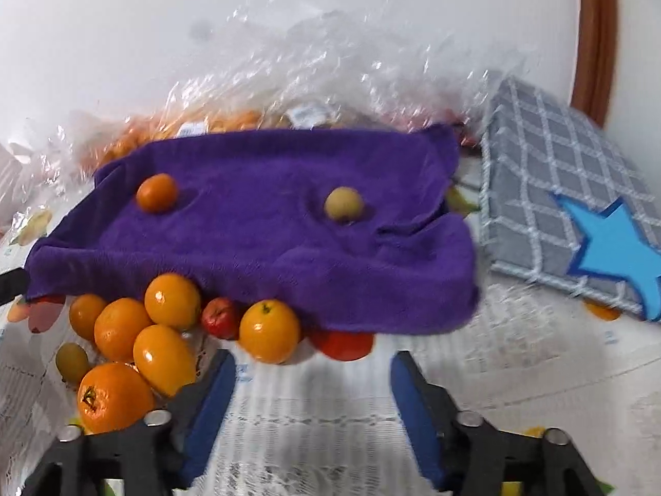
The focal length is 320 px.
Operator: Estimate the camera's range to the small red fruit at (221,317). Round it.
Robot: 17 cm
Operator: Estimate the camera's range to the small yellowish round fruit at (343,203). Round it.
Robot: 22 cm
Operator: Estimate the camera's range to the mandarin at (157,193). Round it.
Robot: 26 cm
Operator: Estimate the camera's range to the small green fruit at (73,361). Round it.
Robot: 15 cm
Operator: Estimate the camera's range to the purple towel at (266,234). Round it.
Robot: 23 cm
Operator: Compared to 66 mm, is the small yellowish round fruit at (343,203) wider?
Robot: No
